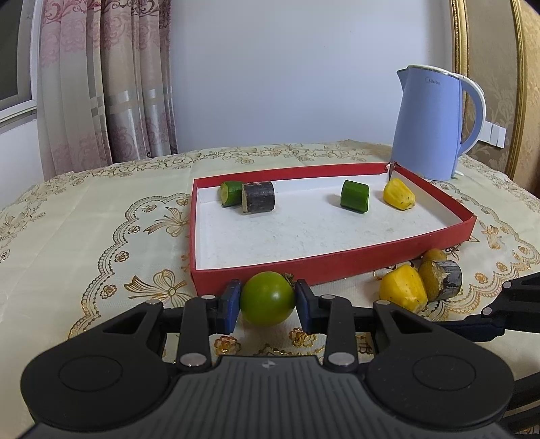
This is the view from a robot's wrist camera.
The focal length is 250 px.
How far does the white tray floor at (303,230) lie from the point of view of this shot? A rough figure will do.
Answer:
0.27 m
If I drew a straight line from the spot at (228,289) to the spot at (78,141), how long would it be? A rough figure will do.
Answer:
0.79 m
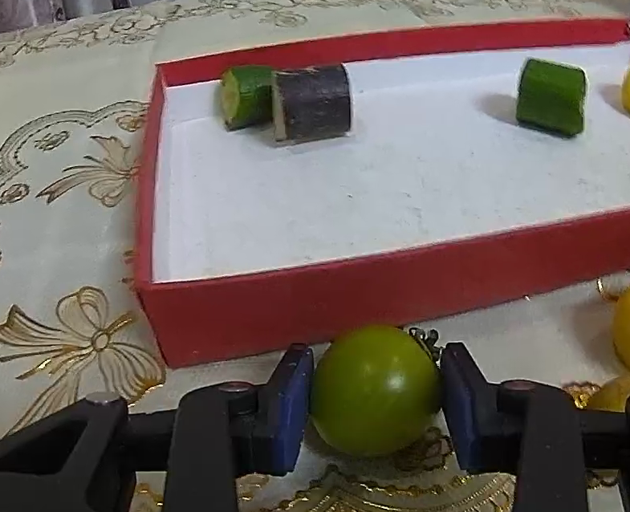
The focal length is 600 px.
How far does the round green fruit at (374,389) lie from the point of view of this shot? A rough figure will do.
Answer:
0.13 m
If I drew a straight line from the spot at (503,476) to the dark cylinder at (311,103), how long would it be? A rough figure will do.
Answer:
0.18 m
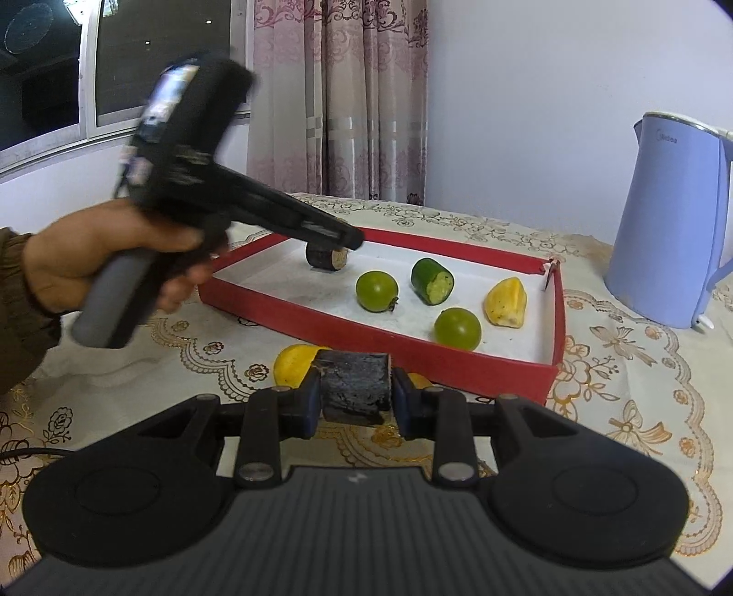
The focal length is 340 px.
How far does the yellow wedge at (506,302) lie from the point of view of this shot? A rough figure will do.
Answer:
0.27 m
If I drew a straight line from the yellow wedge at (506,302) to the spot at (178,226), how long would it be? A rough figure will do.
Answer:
0.25 m
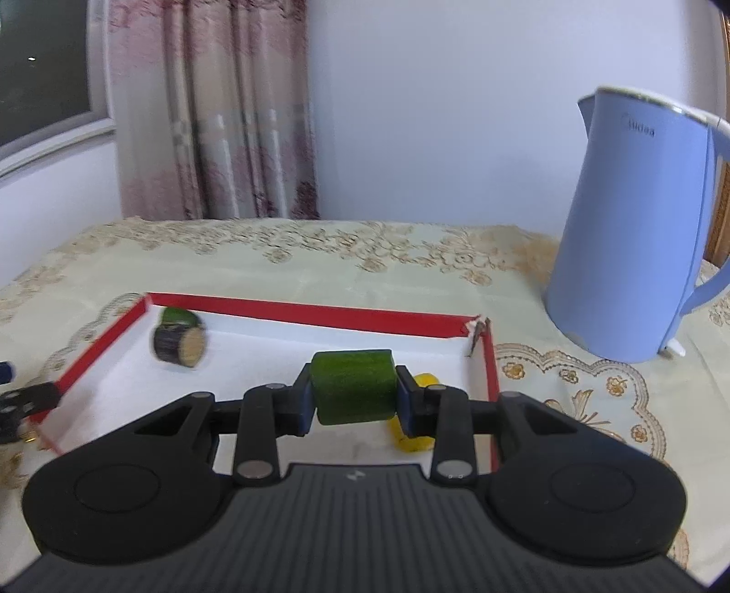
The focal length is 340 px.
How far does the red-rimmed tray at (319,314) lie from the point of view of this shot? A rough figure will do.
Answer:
0.27 m
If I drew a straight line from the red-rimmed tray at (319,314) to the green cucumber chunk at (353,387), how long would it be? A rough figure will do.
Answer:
0.15 m
